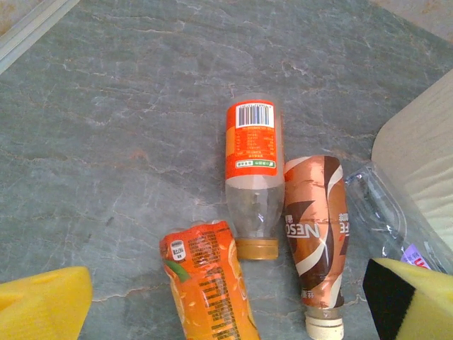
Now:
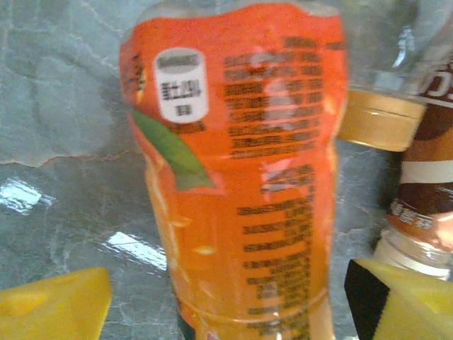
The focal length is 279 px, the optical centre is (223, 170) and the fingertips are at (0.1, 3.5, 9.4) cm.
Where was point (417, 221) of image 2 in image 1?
[308, 295]
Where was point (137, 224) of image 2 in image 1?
[168, 322]
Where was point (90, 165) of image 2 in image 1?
[146, 292]
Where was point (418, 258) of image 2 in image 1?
[322, 317]
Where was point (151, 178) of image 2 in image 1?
[172, 283]
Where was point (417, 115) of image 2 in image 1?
[274, 243]
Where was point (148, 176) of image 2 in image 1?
[171, 283]
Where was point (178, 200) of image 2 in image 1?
[181, 287]
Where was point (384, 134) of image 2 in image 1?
[261, 253]
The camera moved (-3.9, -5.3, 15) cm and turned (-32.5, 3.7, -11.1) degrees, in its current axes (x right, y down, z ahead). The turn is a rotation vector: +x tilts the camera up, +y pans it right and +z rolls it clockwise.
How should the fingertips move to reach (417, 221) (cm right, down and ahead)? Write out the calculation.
Same point in image 1: (308, 295)
Lens distortion: small
Corrected for the turn = (308, 295) rotated by (32.5, -3.7, 11.1) degrees = (274, 140)
Parallax in x = 274 - 417 = -143 px
Pixels from centre = 274 - 223 = 51 px
Depth = (focal length · move right - pixels from centre · move ahead) / parallax = (279 · (-3.9) - 51 · 15) / (-143) = (-1088.1 - 765) / (-143) = -1853.1 / (-143) = 13.0 cm
Right of the camera ≈ 9.2 cm
Down from the camera ≈ 2.4 cm
From the fingertips = (right, down, depth) - fingertips = (9.2, 2.4, 13.0) - (0.1, 3.5, 9.4) = (9.1, -1.1, 3.6) cm
If I closed now, would that point be between the fingertips? no
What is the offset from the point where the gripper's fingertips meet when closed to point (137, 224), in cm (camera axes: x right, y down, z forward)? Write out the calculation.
Same point in image 1: (168, 322)
Lens distortion: small
Corrected for the turn = (168, 322) rotated by (32.5, -3.7, 11.1) degrees = (145, 139)
Parallax in y = 139 - 224 = -85 px
Pixels from centre = 139 - 170 = -31 px
Depth = (focal length · move down - pixels from centre · move ahead) / parallax = (279 · (-5.3) - (-31) · 15) / (-85) = (-1478.7 - (-465)) / (-85) = -1013.7 / (-85) = 11.9 cm
Right of the camera = (x - centre x) · depth / focal length = (137 - 223) · 11.9 / 279 = -3.7 cm
Down from the camera = (y - centre y) · depth / focal length = (224 - 170) · 11.9 / 279 = 2.3 cm
From the fingertips = (right, down, depth) - fingertips = (-3.7, 2.3, 11.9) - (0.1, 3.5, 9.4) = (-3.8, -1.2, 2.5) cm
If I closed now, would that point be between the fingertips? no
